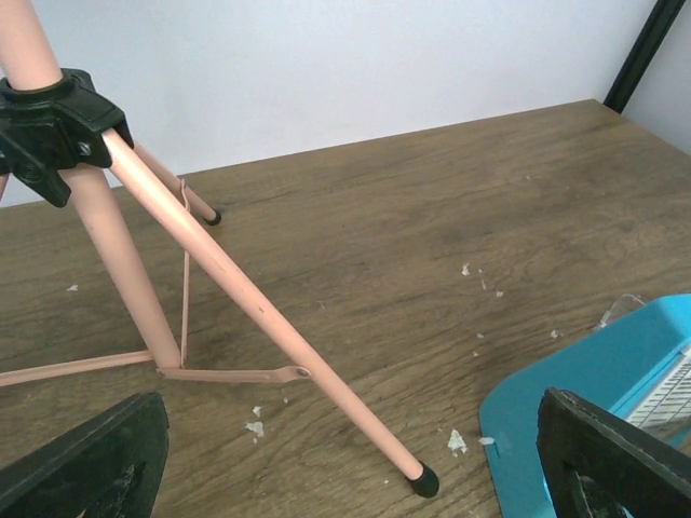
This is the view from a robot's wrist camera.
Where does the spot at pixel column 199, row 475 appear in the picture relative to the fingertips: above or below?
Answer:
below
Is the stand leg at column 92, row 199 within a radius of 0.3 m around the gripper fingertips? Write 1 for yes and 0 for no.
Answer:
1
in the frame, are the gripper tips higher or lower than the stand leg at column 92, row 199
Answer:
lower
